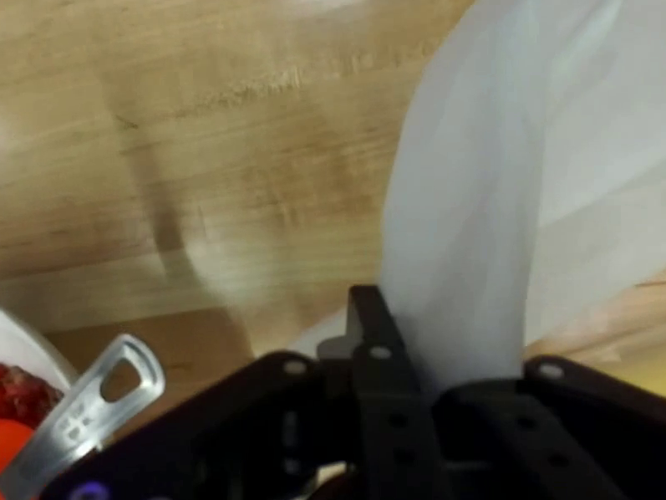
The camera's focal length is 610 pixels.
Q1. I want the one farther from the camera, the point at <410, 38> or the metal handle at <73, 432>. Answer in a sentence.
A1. Seen from the camera, of the point at <410, 38> and the metal handle at <73, 432> the further one is the point at <410, 38>.

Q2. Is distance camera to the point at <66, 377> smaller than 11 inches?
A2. Yes.

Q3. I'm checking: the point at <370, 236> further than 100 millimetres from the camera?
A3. Yes.

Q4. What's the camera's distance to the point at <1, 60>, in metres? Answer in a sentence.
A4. The estimated depth of the point at <1, 60> from the camera is 0.263 metres.

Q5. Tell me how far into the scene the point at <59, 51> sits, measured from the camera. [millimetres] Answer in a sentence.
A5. The range from the camera to the point at <59, 51> is 259 millimetres.

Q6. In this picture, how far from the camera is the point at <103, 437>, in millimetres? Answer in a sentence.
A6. Looking through the camera, the point at <103, 437> is about 169 millimetres away.

